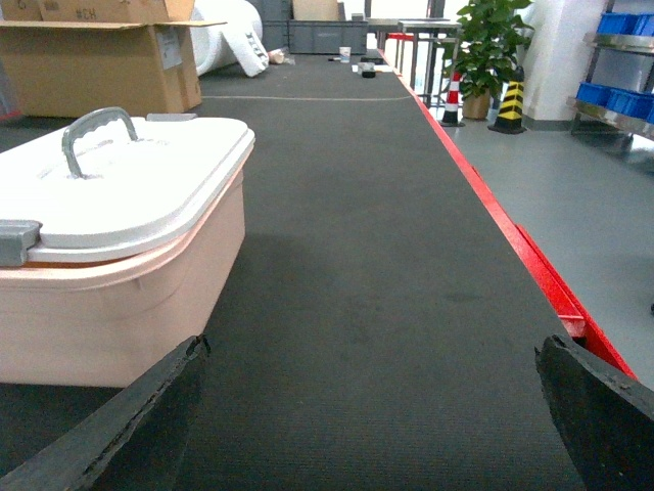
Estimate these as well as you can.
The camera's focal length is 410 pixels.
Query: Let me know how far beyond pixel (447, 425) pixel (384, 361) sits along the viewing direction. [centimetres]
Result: Approx. 5.5 cm
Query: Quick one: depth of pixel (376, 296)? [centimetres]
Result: Approx. 47.3 cm
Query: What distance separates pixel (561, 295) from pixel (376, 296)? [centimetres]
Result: Approx. 21.4 cm
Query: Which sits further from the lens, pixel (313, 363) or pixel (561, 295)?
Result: Pixel (561, 295)
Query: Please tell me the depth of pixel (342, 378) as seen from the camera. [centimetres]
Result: Approx. 36.9 cm
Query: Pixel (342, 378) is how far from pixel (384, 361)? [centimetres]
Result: Approx. 4.5 cm
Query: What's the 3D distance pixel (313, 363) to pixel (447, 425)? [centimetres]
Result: Approx. 12.8 cm
